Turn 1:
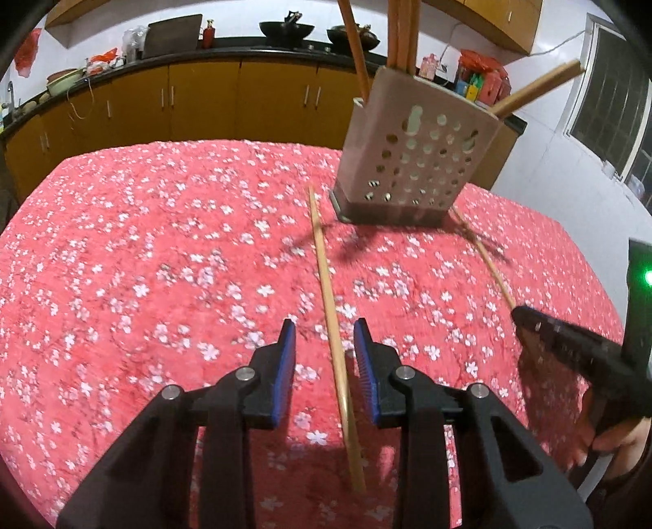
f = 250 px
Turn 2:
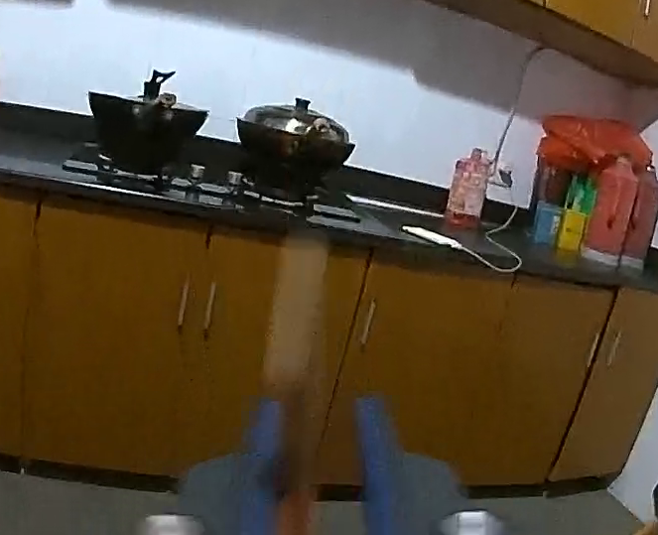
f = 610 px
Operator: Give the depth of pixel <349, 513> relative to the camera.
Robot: 1.570 meters
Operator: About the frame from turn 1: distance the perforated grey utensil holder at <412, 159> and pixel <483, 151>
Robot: 0.084 meters
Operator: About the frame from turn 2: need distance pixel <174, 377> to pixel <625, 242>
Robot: 1.501 meters
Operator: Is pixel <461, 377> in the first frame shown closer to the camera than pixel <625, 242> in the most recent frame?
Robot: yes
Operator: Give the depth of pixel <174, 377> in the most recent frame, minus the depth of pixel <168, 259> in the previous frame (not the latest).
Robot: 1.206 meters
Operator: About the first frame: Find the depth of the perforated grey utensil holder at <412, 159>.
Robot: 0.188 meters
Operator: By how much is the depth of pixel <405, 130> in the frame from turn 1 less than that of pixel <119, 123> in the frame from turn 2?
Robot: 1.219 meters
